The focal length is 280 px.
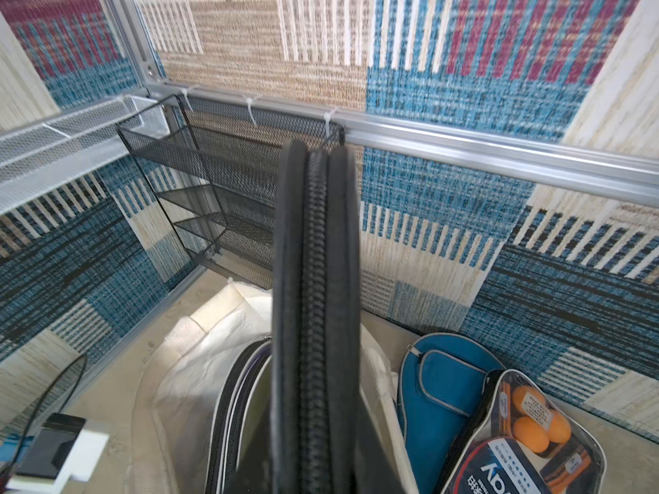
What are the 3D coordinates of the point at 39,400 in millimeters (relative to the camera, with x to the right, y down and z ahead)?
(-562, 277, 502)

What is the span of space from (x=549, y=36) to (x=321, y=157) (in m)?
0.292

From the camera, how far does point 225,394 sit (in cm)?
31.5

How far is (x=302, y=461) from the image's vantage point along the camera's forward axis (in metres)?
0.072

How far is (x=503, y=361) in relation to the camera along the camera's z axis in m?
0.536

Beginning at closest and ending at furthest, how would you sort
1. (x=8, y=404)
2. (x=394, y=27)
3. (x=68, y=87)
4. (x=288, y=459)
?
1. (x=288, y=459)
2. (x=394, y=27)
3. (x=68, y=87)
4. (x=8, y=404)

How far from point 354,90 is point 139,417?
435mm

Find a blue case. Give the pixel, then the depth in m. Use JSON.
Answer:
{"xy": [439, 392], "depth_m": 0.458}

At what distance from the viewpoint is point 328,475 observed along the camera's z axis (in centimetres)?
7.2

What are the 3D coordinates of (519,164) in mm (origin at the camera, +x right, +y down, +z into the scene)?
(194, -80, 300)

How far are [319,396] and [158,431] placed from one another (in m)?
0.323

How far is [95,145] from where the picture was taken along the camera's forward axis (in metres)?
0.413

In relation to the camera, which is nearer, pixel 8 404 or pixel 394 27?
pixel 394 27

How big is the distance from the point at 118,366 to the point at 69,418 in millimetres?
414

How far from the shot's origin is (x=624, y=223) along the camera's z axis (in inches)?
12.79

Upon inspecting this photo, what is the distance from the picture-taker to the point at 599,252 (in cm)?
35.4

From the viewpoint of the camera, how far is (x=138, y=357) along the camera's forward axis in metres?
0.550

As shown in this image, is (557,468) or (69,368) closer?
(557,468)
